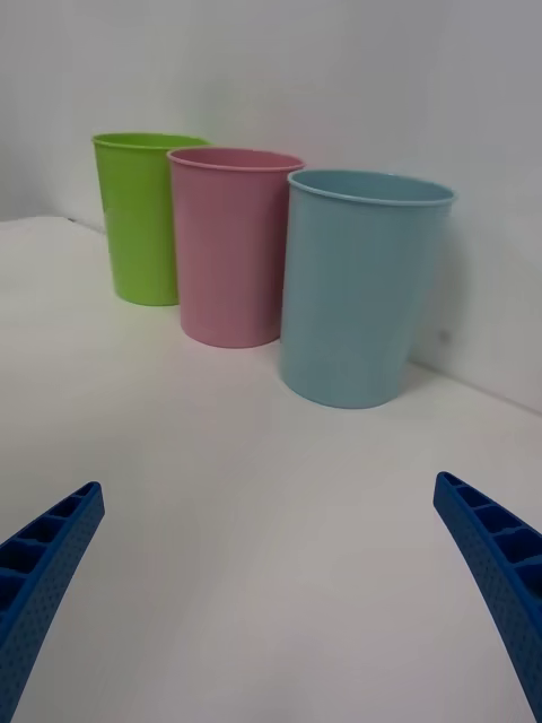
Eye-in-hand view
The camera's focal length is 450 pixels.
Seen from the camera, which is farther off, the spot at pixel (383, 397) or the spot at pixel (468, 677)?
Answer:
the spot at pixel (383, 397)
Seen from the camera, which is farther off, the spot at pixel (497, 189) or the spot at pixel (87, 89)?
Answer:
the spot at pixel (87, 89)
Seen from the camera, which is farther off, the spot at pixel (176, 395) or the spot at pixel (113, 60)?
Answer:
the spot at pixel (113, 60)
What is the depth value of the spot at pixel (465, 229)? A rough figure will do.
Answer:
48 centimetres
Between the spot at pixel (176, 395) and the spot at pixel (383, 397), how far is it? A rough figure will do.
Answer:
23 centimetres
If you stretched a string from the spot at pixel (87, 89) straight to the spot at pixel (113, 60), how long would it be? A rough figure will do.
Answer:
10 centimetres
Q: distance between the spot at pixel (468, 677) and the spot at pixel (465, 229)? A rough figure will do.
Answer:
41 centimetres
